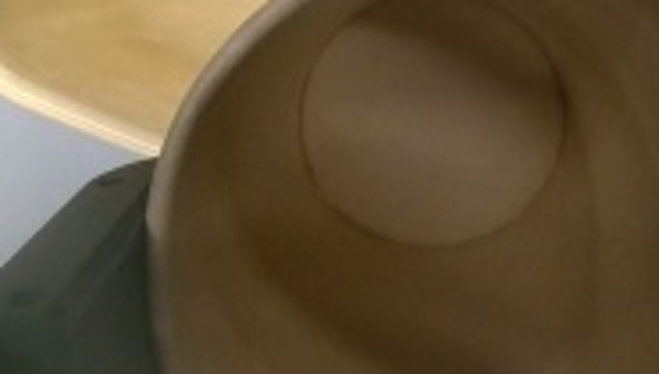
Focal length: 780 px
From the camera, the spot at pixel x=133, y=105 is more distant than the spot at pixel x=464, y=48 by 120 millimetres.
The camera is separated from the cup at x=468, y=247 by 155 millimetres.
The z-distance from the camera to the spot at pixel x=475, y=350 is 118 millimetres.
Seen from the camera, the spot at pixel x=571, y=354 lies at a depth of 105 millimetres.
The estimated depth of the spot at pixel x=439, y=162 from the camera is 151 millimetres.
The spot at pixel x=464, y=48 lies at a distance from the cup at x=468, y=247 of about 41 millimetres.
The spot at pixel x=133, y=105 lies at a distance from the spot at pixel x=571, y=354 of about 191 millimetres.
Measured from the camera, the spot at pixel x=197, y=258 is 89 millimetres away.
